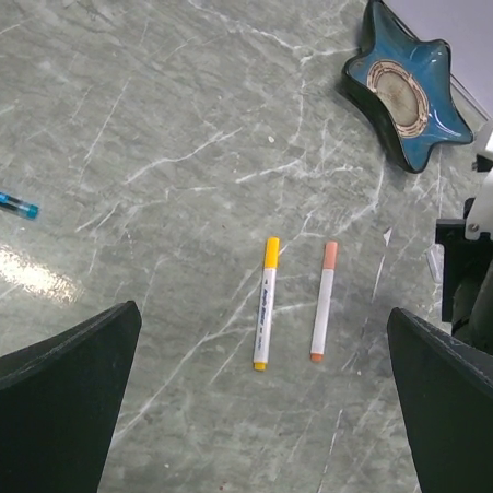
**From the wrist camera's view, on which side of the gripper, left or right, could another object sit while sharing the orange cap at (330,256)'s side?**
Right.

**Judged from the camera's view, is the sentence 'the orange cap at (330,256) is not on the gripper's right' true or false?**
False.

